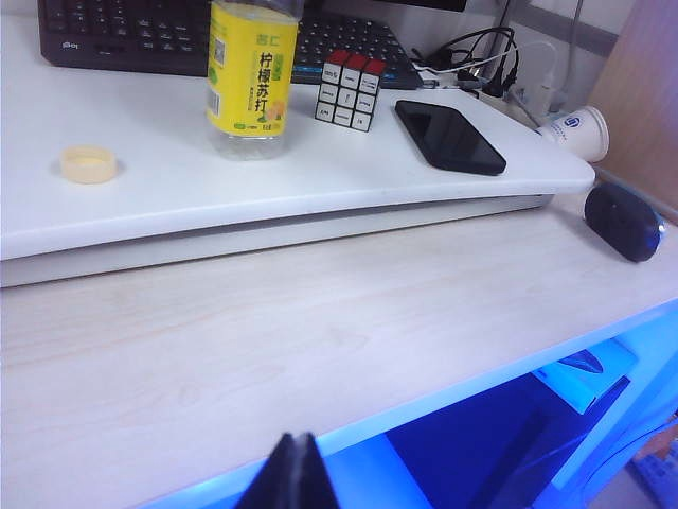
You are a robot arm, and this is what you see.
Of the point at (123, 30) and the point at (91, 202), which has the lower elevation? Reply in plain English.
It's the point at (91, 202).
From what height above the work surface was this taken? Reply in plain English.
The camera is at 186 mm.
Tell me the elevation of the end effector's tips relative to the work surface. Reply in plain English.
I'd estimate 99 mm.
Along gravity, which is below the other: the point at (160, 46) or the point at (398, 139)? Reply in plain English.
The point at (398, 139) is lower.
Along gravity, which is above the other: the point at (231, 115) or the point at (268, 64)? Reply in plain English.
The point at (268, 64) is higher.
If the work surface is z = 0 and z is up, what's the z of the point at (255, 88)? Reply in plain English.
Its height is 60 mm.
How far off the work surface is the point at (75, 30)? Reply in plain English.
Its height is 25 mm.
